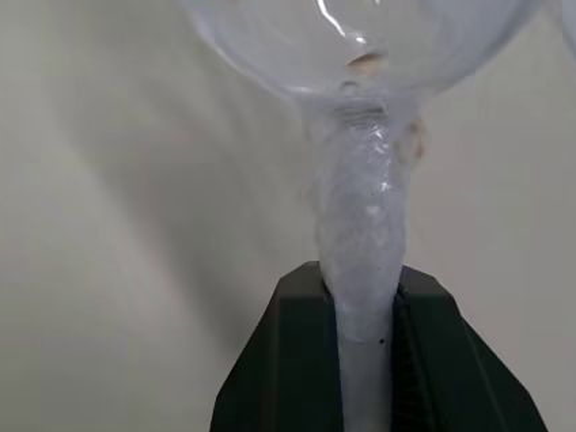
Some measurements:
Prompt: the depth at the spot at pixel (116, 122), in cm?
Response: 16

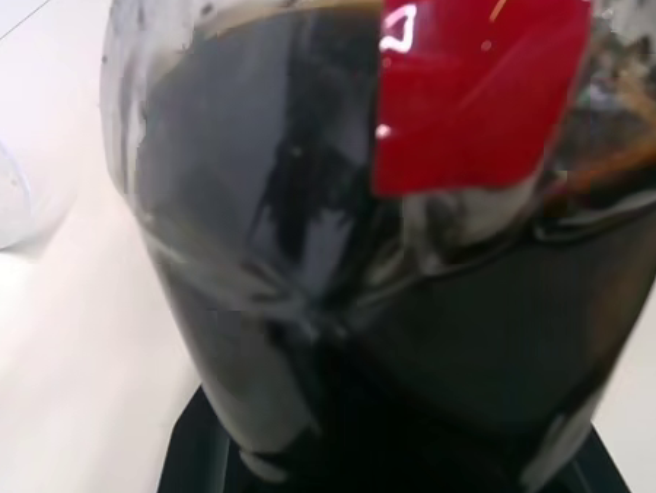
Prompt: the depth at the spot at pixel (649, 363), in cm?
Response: 16

